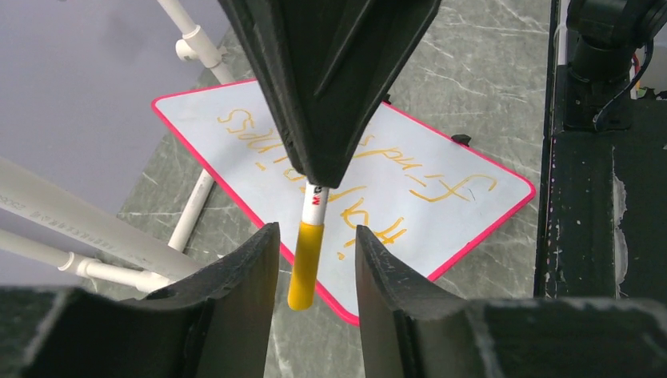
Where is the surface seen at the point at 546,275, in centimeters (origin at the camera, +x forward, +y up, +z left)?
(37.8, -9.5, -23.5)

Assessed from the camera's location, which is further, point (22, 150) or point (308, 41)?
point (22, 150)

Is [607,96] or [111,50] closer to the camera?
[607,96]

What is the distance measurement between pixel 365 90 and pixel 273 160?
266 mm

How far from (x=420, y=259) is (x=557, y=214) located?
222mm

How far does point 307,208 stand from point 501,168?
35.8 cm

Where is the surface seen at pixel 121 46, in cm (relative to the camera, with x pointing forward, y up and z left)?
(64.4, 26.9, 40.0)

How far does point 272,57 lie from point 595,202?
435 mm

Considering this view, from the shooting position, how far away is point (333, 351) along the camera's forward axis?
0.413m

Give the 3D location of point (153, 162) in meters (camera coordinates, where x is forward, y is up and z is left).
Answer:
(0.708, 0.055, 0.372)

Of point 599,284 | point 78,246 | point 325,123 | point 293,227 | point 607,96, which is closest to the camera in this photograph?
point 325,123

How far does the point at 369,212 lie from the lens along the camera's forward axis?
334mm

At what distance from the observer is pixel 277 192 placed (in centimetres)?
34.2

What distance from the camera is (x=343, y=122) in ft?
0.426

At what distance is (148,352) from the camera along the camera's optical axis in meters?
0.047

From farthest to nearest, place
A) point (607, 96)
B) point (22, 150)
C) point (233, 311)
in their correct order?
point (22, 150), point (607, 96), point (233, 311)

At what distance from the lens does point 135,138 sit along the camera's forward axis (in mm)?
689

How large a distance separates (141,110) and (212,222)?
0.309m

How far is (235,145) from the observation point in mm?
399

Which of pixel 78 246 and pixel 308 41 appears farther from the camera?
pixel 78 246

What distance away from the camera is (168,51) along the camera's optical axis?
734mm

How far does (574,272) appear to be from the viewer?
14.56 inches

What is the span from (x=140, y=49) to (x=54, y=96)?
0.619ft
